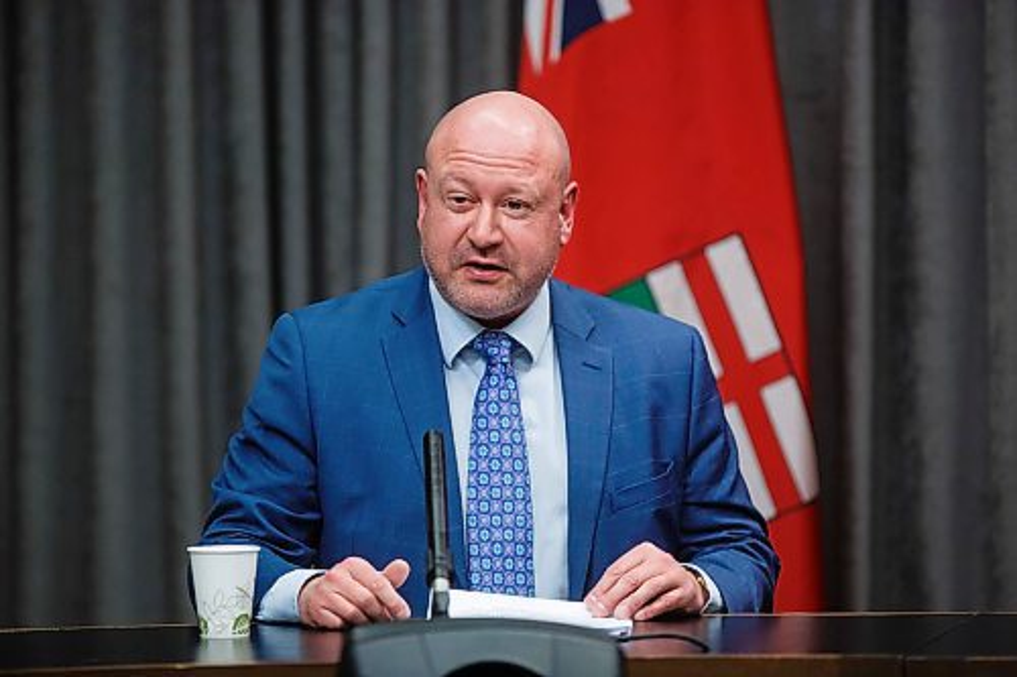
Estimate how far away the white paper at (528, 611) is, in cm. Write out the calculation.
Edges: (448, 602), (631, 622)
Physical size across the line of sight ≈ 24.2 cm
Size in pixels = √((631 - 448)² + (622 - 602)²) = 184 px
Focal length ≈ 3710 px
Distance = focal length · physical size / size in pixels = 3710 · 24.2 / 184 = 487.9 cm
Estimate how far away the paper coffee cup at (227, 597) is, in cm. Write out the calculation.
Edges: (223, 544), (223, 639)
Physical size across the line of sight ≈ 12.6 cm
Size in pixels = 639 - 544 = 95 px
Distance = focal length · physical size / size in pixels = 3710 · 12.6 / 95 = 492.1 cm
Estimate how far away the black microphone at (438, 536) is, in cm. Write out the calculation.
Edges: (433, 430), (440, 617)
Physical size across the line of sight ≈ 22.3 cm
Size in pixels = √((440 - 433)² + (617 - 430)²) = 187 px
Distance = focal length · physical size / size in pixels = 3710 · 22.3 / 187 = 442.4 cm
